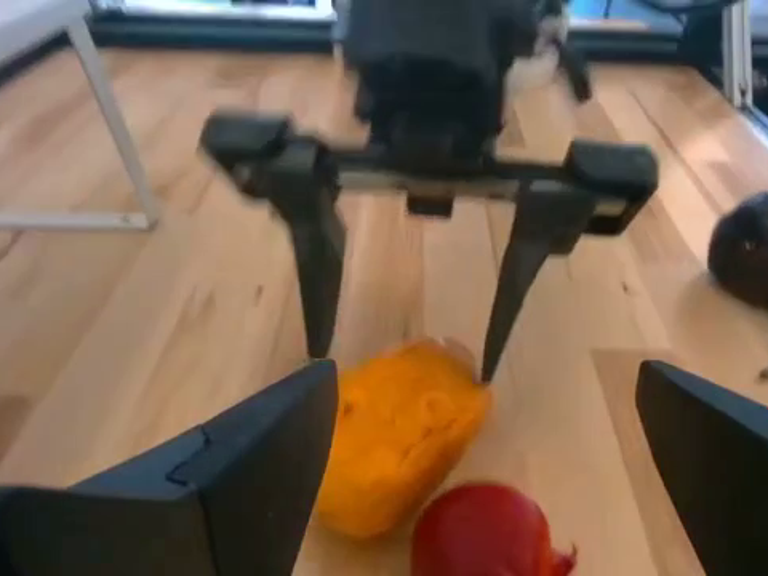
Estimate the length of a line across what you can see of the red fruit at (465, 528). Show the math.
Actual size ≈ 4.5 cm
Edges: (415, 528), (549, 528)
Apparent size = 549 − 415 = 134 px
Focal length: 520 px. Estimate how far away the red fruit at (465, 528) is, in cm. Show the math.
Distance = focal length × actual size / apparent size = 520 × 4.5 / 134 = 17.5 cm
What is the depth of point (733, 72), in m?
0.54
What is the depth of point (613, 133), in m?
0.47
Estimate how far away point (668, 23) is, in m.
0.65
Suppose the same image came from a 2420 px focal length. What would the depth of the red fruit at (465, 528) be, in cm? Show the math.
Distance = focal length × actual size / apparent size = 2420 × 4.5 / 134 = 81.3 cm
